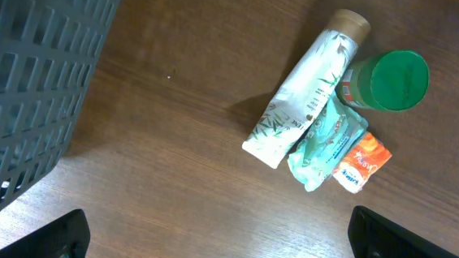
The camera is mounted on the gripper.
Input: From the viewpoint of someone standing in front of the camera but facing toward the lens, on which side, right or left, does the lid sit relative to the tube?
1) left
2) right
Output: 1)
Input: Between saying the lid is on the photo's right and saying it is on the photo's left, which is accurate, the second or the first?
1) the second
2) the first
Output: 2)
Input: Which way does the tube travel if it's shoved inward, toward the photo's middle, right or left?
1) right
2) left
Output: 2)
